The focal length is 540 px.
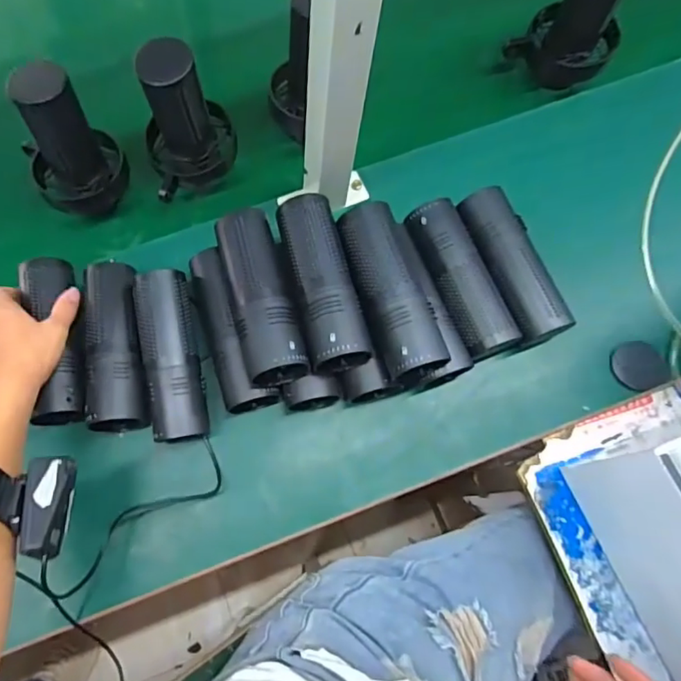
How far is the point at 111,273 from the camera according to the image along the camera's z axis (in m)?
0.52

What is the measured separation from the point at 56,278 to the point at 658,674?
677mm

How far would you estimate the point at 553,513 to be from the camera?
21.98 inches

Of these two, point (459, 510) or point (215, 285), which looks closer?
point (215, 285)

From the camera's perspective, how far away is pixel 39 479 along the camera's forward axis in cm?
37.7

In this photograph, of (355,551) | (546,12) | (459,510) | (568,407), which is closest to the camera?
(568,407)

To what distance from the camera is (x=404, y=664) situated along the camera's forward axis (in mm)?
448

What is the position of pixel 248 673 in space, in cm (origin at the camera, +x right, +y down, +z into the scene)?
(-7.4, 26.4, 42.1)

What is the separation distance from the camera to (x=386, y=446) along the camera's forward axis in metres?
0.55

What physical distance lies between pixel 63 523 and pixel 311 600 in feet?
0.81

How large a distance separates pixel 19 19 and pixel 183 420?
1929 millimetres

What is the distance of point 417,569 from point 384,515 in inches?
28.45

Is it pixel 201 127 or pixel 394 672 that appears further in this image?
pixel 201 127

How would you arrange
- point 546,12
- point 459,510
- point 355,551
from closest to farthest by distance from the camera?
1. point 546,12
2. point 459,510
3. point 355,551

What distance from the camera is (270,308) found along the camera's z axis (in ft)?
1.55

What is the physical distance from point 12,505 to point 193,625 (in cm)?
90.0

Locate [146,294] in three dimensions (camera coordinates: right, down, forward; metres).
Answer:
(-0.191, -0.044, 0.510)

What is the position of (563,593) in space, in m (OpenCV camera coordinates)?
(0.212, 0.246, 0.556)

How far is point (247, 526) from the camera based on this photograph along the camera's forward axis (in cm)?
53.2

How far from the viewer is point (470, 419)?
0.56 metres

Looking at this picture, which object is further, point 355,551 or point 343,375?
point 355,551

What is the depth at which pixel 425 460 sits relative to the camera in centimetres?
54.7

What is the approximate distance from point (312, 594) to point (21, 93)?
1.754ft
